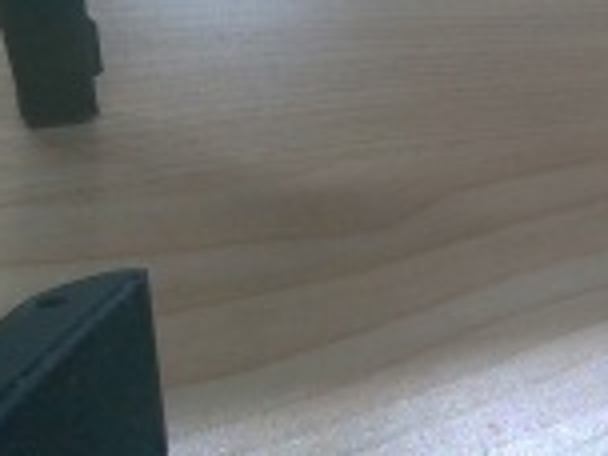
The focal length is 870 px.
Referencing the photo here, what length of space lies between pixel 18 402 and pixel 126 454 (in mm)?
19

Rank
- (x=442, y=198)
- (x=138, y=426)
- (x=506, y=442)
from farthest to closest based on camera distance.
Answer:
(x=442, y=198), (x=506, y=442), (x=138, y=426)

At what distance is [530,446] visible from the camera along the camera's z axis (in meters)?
0.129

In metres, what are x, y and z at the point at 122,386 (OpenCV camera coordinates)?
(-0.017, 0.015, 0.086)

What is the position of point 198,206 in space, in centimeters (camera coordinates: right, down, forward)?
(-1.7, -0.4, 15.3)

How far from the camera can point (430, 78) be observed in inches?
7.06

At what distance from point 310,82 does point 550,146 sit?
0.162ft

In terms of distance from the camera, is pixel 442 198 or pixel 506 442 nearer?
pixel 506 442

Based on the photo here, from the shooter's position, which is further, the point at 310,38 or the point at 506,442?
the point at 310,38

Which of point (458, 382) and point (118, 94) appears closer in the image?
point (458, 382)

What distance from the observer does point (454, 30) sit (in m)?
0.190

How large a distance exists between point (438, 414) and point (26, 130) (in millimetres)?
85

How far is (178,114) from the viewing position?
16.6 centimetres

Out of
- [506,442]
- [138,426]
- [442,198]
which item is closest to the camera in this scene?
[138,426]

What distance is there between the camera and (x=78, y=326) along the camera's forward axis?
8.0 cm

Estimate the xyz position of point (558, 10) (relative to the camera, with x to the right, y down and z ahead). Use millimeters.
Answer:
(60, -51, 199)

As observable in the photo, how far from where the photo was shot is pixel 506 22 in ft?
0.635

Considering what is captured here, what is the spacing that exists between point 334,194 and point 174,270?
0.103 feet

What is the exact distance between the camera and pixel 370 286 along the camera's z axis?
0.477 ft

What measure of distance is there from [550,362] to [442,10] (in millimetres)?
90

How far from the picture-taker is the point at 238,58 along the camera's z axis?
0.177 m

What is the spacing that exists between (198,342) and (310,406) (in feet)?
0.065

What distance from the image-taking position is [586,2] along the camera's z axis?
20.2 centimetres
